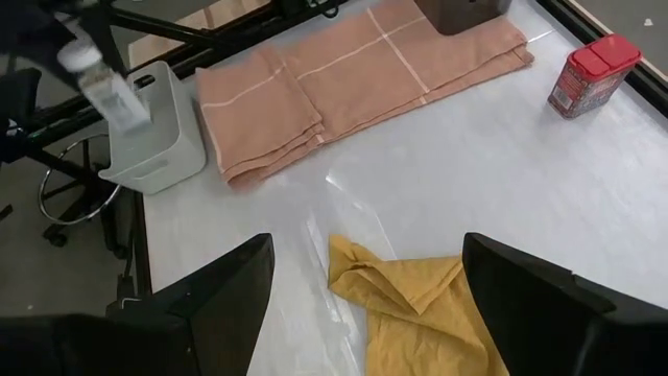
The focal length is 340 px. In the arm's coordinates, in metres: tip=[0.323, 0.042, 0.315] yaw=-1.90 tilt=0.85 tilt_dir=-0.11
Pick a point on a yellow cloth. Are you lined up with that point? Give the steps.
Yellow cloth: at (430, 339)
Where the gripper would land if it went straight down: (418, 326)
Offset right in the image ≈ 0.011 m
Offset up in the image ≈ -0.014 m
Image right, in the arm's axes = (cos(yaw), sin(yaw)) = (cos(-1.90), sin(-1.90)) = (-0.323, -0.946)
Image up, in the arm's axes = (-sin(yaw), cos(yaw)) = (0.946, -0.323)
Move = offset right * image right + offset up * image up = 0.011 * (-0.323, -0.946) + (-0.014) * (0.946, -0.323) = (-0.017, -0.006) m
Target = tip + move = (0.323, 0.042) + (-0.017, -0.006) = (0.306, 0.036) m
Distance to move = sqrt((-0.017)^2 + (-0.006)^2) = 0.018 m
Lined up (within 0.02 m)? 0.018 < 0.02, so yes
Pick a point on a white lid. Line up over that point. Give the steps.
White lid: at (79, 55)
Where the gripper would land if it went straight down: (418, 326)
Offset right in the image ≈ -0.319 m
Offset up in the image ≈ 0.258 m
Image right, in the arm's axes = (cos(yaw), sin(yaw)) = (cos(-1.90), sin(-1.90)) = (-0.323, -0.946)
Image up, in the arm's axes = (-sin(yaw), cos(yaw)) = (0.946, -0.323)
Move = offset right * image right + offset up * image up = -0.319 * (-0.323, -0.946) + 0.258 * (0.946, -0.323) = (0.347, 0.218) m
Target = tip + move = (0.323, 0.042) + (0.347, 0.218) = (0.670, 0.260) m
Distance to move = sqrt(0.347^2 + 0.218^2) = 0.410 m
Lined up before moving (within 0.02 m)? 0.410 >= 0.02, so no
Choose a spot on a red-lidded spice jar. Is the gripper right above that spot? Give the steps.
Red-lidded spice jar: at (599, 64)
Where the gripper would land if it went straight down: (418, 326)
Offset right in the image ≈ 0.234 m
Offset up in the image ≈ 0.267 m
Image right, in the arm's axes = (cos(yaw), sin(yaw)) = (cos(-1.90), sin(-1.90)) = (-0.323, -0.946)
Image up, in the arm's axes = (-sin(yaw), cos(yaw)) = (0.946, -0.323)
Move = offset right * image right + offset up * image up = 0.234 * (-0.323, -0.946) + 0.267 * (0.946, -0.323) = (0.177, -0.308) m
Target = tip + move = (0.323, 0.042) + (0.177, -0.308) = (0.500, -0.266) m
Distance to move = sqrt(0.177^2 + (-0.308)^2) = 0.355 m
Lined up (within 0.02 m)? 0.355 >= 0.02, so no
